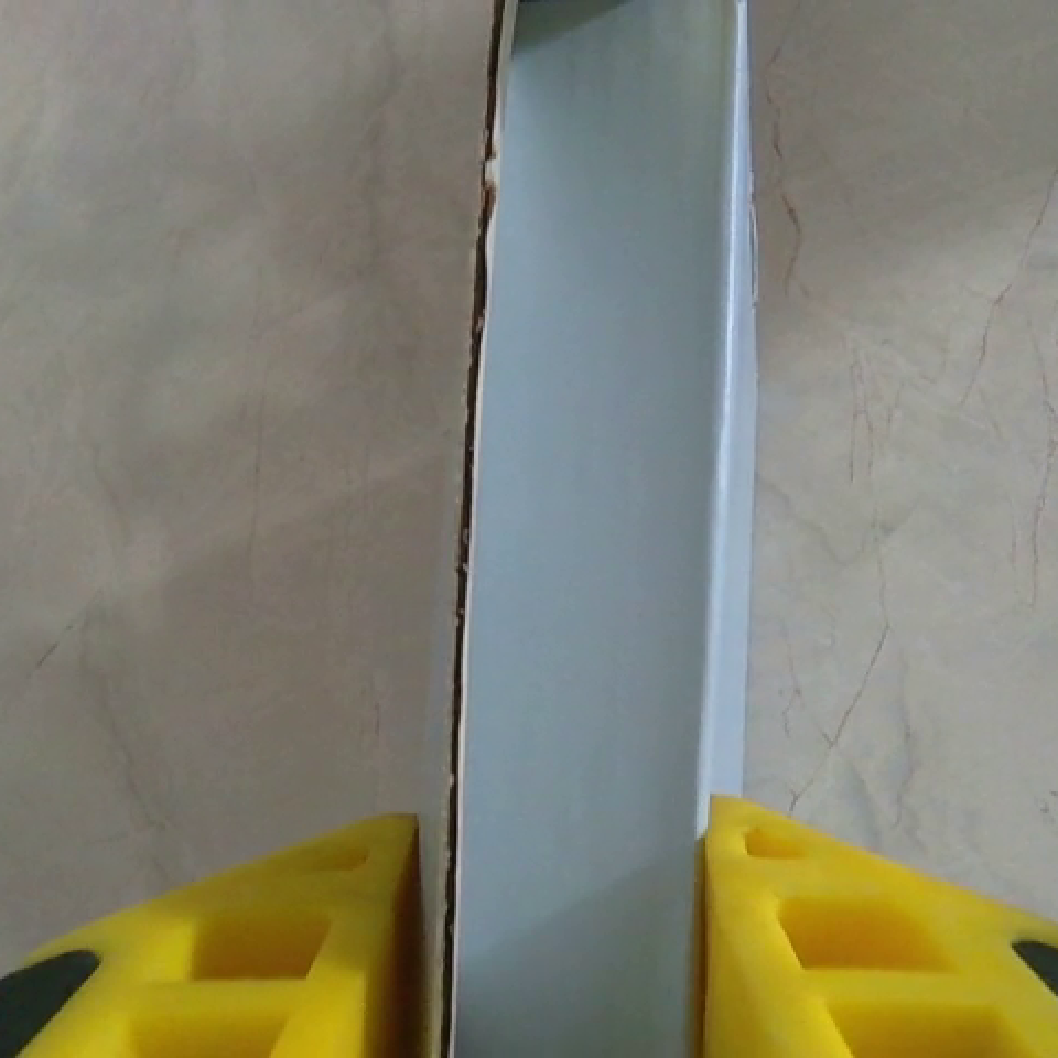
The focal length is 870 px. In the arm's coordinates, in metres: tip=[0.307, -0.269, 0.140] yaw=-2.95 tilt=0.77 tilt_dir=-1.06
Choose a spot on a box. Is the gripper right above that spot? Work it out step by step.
Box: pixel (600, 483)
Where the gripper would land: (548, 859)
Gap right in the image ≈ 0.011 m
Gap up in the image ≈ 0.036 m
Image right, in the arm's axes = (cos(yaw), sin(yaw)) = (cos(-2.95), sin(-2.95)) = (-0.982, -0.190)
Image up, in the arm's axes = (-sin(yaw), cos(yaw)) = (0.190, -0.982)
Move = gap right × image right + gap up × image up = 0.011 × (-0.982, -0.190) + 0.036 × (0.190, -0.982) = (-0.004, -0.037) m
Target = tip + move = (0.307, -0.269) + (-0.004, -0.037) = (0.303, -0.306) m
Length of the move = √((-0.004)² + (-0.037)²) = 0.037 m
Lined up (within 0.02 m)? 0.037 ≥ 0.02, so no
